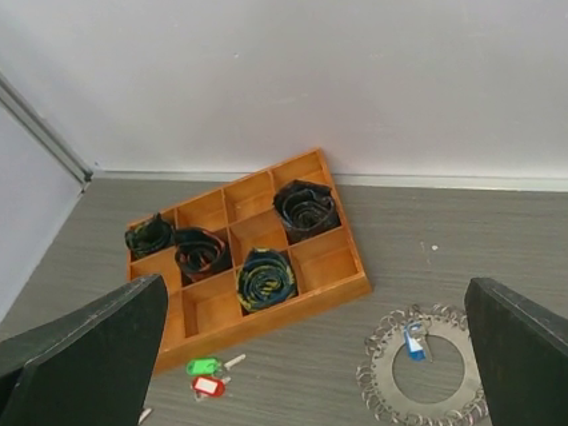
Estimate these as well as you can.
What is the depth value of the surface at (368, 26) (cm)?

63.5 cm

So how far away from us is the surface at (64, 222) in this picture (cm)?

104.3 cm

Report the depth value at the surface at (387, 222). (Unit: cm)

77.1 cm

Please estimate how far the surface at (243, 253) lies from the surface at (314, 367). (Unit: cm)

22.0 cm

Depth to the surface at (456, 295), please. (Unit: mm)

661 mm

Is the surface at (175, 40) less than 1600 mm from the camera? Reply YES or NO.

YES

